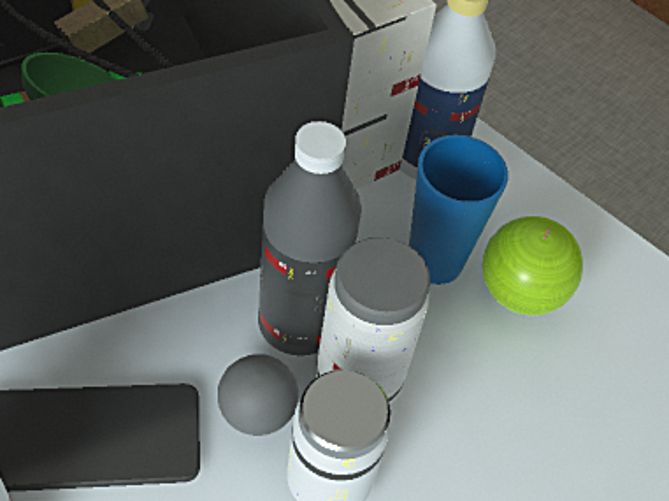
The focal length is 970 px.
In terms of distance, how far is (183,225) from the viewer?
68.9 cm

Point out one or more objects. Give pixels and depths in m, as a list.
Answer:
- ball (258, 394): 0.648 m
- jar (338, 442): 0.575 m
- box (97, 20): 0.840 m

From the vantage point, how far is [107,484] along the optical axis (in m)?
0.652

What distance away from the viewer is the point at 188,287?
2.467 ft

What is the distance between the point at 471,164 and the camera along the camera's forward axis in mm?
737

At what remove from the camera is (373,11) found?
27.25 inches

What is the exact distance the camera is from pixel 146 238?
0.682m

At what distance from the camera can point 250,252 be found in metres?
0.751

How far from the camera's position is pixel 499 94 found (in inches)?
85.68

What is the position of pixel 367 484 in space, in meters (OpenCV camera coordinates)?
(0.022, 0.153, 0.629)

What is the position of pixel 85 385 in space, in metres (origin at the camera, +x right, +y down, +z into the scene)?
(-0.178, 0.097, 0.699)
